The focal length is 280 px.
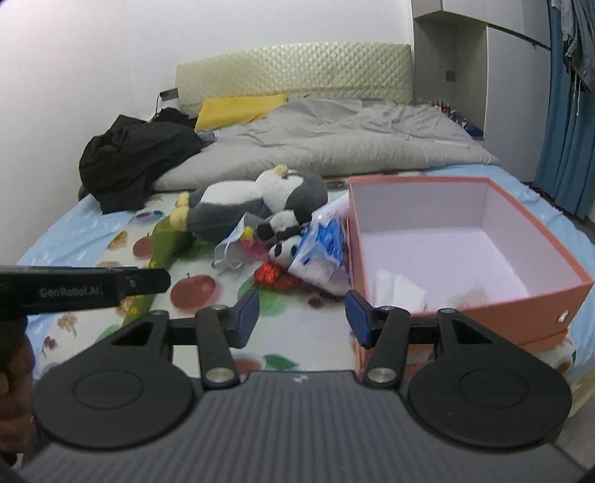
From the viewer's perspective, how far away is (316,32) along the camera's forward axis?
1.679m

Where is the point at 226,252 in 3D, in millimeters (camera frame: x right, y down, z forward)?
(-132, 38, 465)

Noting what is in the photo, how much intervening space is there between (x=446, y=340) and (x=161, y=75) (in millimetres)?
2473

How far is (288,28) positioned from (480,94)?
148.7cm

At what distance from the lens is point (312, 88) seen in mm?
1846

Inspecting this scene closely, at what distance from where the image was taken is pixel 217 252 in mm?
462

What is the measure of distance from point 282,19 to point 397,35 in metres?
0.887

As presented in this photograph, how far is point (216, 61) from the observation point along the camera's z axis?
1731mm

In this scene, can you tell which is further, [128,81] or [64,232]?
[128,81]

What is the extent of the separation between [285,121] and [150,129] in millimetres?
581

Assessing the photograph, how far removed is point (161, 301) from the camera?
419 millimetres

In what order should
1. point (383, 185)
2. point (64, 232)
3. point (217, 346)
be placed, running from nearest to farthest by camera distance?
point (217, 346)
point (383, 185)
point (64, 232)

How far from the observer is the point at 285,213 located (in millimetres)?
484

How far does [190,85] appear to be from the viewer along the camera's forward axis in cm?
181.2

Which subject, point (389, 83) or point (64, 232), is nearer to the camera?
point (64, 232)

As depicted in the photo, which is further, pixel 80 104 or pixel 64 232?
pixel 80 104

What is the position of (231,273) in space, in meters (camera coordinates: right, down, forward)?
(-0.127, 0.077, 0.479)

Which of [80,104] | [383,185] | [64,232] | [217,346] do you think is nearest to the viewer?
[217,346]

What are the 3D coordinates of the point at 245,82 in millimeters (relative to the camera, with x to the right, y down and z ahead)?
(-421, -1097, 1815)

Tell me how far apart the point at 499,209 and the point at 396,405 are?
0.537 meters

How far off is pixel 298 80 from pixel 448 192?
1.702m

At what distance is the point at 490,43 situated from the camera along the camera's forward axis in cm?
120.4

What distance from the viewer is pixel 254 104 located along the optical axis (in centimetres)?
176.0
